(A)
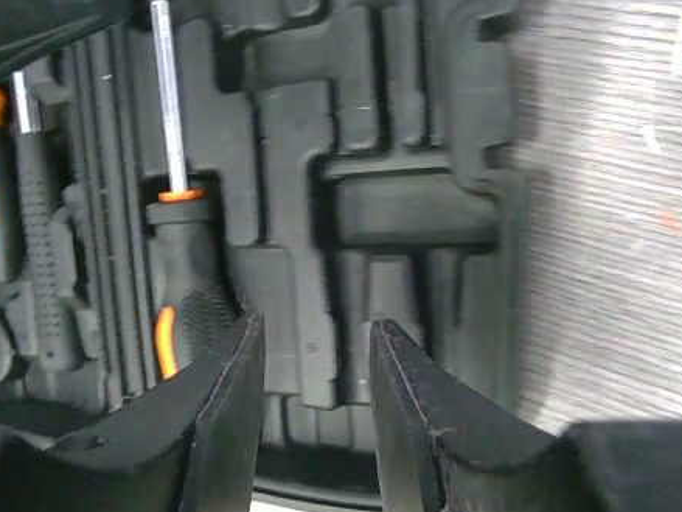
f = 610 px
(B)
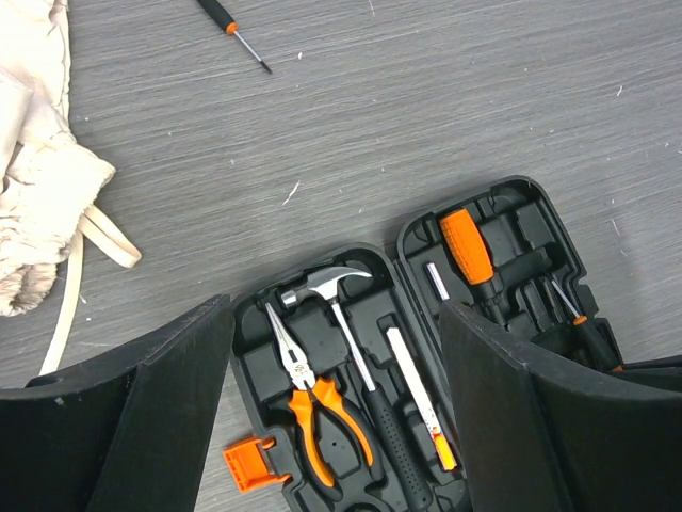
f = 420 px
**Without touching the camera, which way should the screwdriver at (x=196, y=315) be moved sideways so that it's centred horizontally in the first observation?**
right

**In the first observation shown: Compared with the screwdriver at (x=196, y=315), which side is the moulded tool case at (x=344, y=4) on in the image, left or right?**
right

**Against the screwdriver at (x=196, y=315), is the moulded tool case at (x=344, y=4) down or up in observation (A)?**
up

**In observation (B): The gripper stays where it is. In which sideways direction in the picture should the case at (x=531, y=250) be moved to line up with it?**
left

